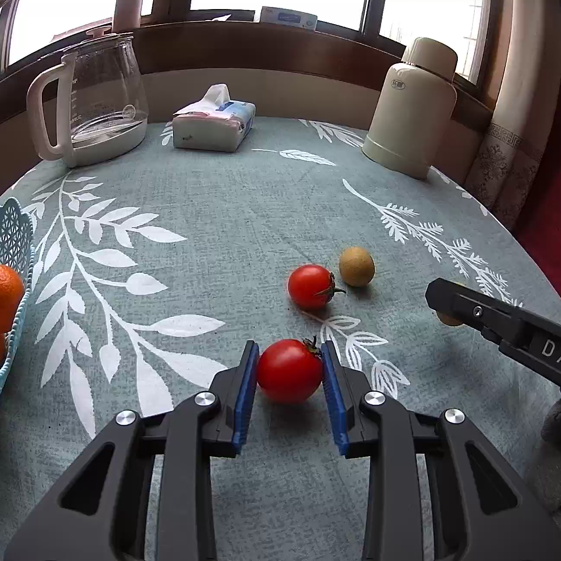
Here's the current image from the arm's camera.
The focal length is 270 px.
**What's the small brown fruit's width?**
2.5 centimeters

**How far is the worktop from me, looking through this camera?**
19.2 centimeters

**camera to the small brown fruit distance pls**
17.3 centimeters

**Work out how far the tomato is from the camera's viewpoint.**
10.4 centimeters

